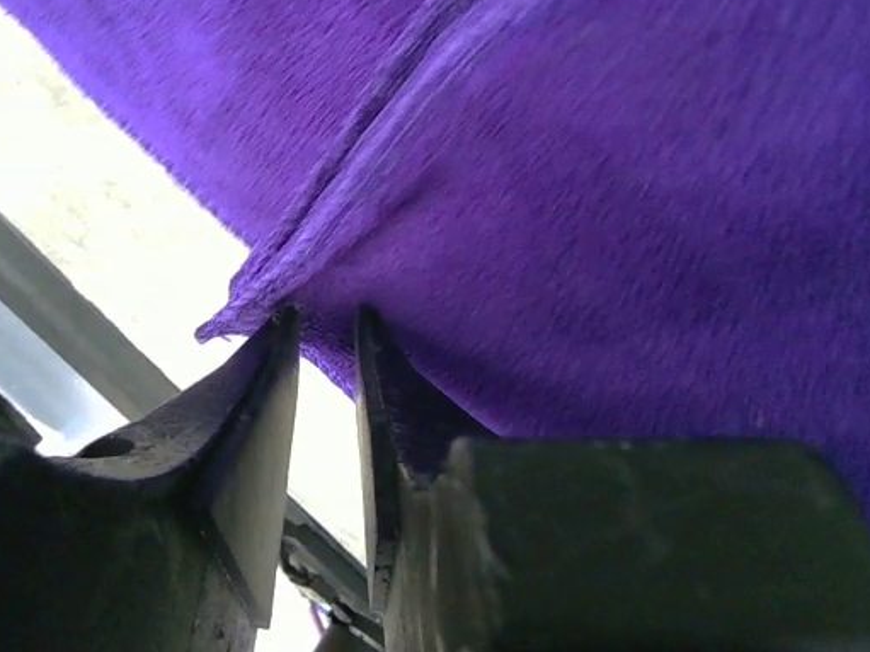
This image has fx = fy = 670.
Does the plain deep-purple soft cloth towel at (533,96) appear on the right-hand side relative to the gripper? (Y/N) Y
